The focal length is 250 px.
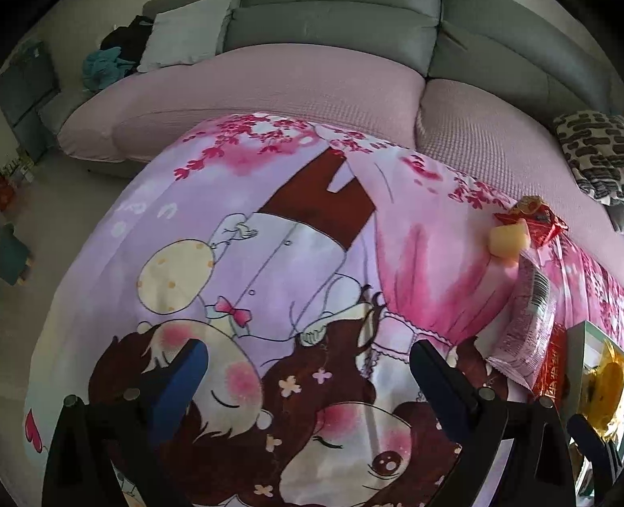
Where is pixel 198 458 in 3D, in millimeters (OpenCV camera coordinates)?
(-73, 129, 105)

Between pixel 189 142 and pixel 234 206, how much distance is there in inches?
5.72

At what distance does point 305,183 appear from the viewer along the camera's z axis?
0.702 feet

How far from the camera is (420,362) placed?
9.6 centimetres

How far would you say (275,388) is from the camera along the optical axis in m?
0.134

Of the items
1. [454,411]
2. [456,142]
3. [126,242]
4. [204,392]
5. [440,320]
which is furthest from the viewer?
[456,142]

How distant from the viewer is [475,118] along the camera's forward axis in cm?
34.7

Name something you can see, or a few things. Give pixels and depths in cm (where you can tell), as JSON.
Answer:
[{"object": "yellow snack", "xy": [507, 240], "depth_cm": 17.2}, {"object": "pink packet", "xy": [529, 325]}, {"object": "tray", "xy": [578, 357]}]

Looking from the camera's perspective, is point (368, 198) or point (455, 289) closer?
point (455, 289)

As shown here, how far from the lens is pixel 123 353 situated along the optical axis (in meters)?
0.131

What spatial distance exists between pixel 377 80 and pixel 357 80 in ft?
0.185

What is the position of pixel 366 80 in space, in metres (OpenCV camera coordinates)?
(0.115, -0.364, 0.419)

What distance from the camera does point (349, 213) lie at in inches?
7.69

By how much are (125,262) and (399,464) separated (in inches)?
10.25

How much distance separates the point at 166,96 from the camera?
17.31 inches

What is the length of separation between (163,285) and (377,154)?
0.795 feet

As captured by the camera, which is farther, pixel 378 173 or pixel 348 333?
pixel 378 173

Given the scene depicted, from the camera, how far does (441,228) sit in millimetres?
199
